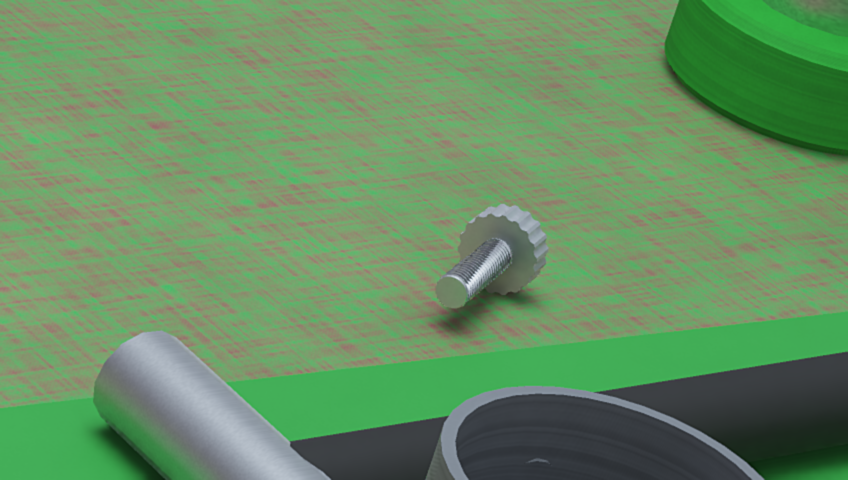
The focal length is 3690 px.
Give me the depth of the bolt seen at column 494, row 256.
around 1.022 m
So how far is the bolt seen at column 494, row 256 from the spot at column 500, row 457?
around 0.257 m
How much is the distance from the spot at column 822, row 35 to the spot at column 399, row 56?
around 0.138 m
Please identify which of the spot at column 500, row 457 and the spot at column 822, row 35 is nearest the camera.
the spot at column 500, row 457
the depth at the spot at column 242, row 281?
around 1.003 m
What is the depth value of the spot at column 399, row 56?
around 1.169 m
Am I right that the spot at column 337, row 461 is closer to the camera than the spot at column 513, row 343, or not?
yes
